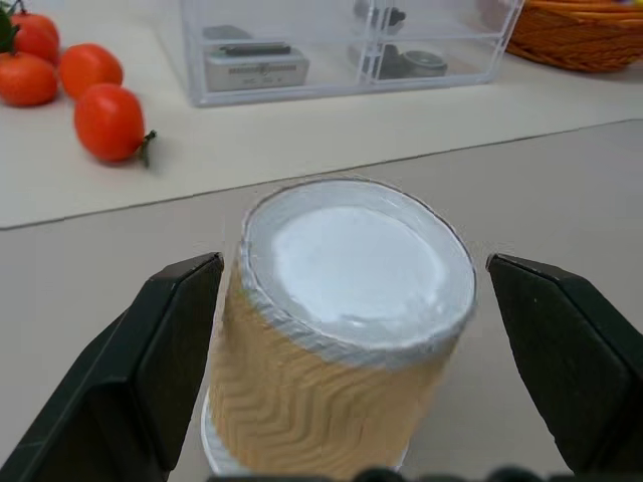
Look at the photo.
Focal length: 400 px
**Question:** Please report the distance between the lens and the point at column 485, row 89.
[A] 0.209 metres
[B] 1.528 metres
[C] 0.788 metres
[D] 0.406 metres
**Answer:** [D]

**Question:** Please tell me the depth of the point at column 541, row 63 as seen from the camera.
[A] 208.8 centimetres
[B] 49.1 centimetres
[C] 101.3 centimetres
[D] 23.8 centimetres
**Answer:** [B]

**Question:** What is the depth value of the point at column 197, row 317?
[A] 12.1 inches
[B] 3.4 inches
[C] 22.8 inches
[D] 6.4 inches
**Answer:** [B]

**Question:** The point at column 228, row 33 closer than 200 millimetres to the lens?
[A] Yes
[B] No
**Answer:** [B]

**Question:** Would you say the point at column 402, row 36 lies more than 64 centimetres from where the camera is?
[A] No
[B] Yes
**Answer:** [A]

